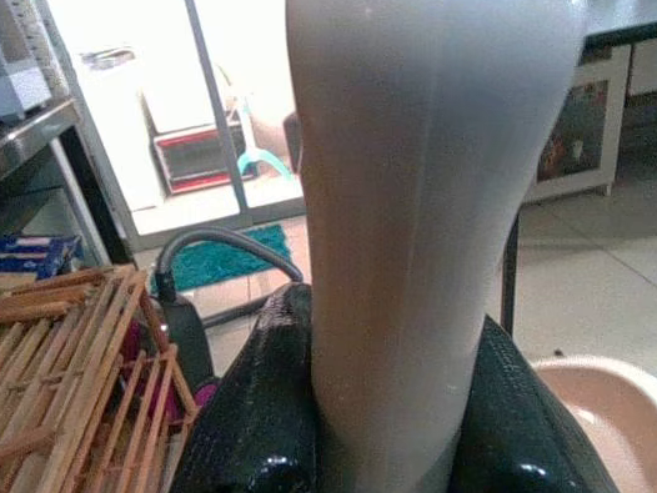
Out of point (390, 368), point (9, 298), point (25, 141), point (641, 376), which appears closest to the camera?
point (390, 368)

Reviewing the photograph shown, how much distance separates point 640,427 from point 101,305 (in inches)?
30.08

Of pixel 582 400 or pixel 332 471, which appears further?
pixel 582 400

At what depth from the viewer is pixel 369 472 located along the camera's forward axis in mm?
62

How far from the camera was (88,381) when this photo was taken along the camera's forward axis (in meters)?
0.643

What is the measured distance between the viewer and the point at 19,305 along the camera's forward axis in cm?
82.9

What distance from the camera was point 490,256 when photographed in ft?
0.176

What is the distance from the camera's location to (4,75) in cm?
115.4

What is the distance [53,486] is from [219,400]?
1.892ft

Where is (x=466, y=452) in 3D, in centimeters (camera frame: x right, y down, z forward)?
(1.7, 2.5, 6.1)

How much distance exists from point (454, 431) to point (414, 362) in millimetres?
14

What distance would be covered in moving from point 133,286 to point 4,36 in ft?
2.428

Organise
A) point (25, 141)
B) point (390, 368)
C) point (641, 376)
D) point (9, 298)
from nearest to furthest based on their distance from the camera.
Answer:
point (390, 368)
point (641, 376)
point (9, 298)
point (25, 141)

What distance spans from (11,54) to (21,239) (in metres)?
0.449

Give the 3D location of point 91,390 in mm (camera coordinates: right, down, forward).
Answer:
(-300, 182, 636)

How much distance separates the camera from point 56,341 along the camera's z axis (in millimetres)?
745

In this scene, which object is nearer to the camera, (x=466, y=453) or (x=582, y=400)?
(x=466, y=453)

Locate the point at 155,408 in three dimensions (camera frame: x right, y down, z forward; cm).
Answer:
(-29.6, 27.8, 85.9)

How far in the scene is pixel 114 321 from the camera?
2.571 feet

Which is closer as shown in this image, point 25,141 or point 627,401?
point 627,401

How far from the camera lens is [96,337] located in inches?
29.40

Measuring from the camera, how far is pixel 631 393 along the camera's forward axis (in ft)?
1.788

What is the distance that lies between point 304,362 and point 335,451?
12 millimetres
